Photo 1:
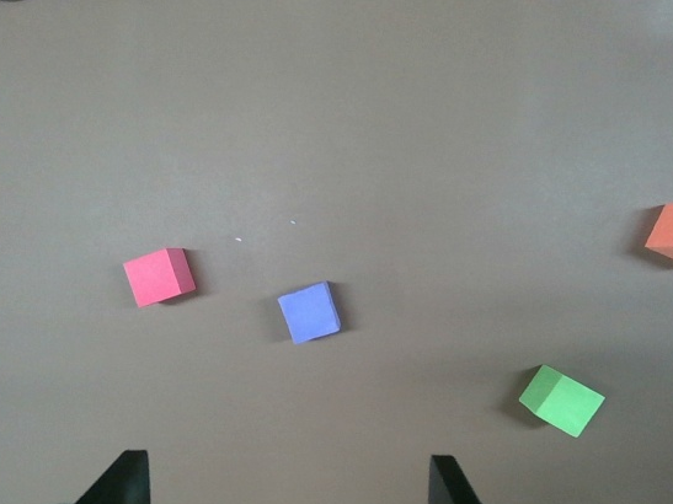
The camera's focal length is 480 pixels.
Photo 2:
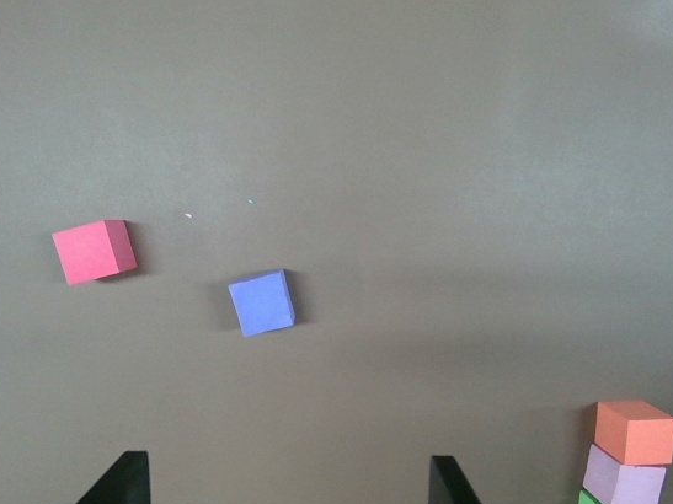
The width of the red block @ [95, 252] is three inches.
